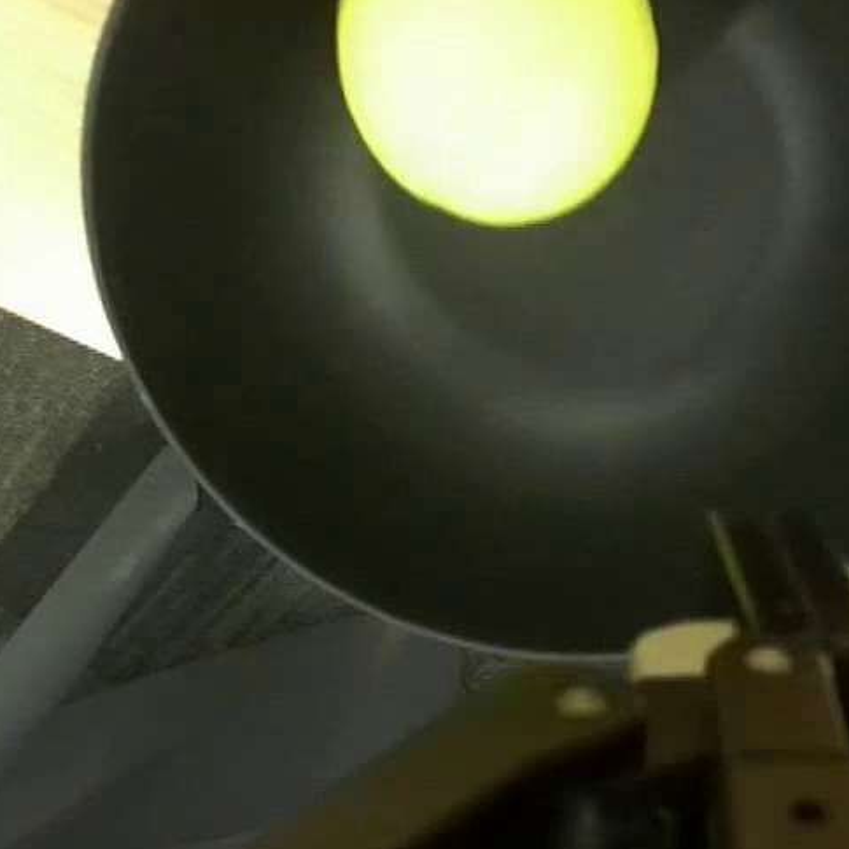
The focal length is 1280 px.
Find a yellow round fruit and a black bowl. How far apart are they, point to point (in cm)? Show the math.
Yellow round fruit: at (496, 27), depth ≈ 21.4 cm
Black bowl: at (473, 403), depth ≈ 30.5 cm
Offset across the image ≈ 5.2 cm
Depth offset = 30.5 - 21.4 = 9.1 cm
Total distance = sqrt(offset across the image^2 + depth offset^2) = sqrt(5.2^2 + 9.1^2) = 10.5 cm
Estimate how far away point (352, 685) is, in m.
1.379
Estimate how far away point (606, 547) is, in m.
0.289
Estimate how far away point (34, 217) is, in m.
0.318
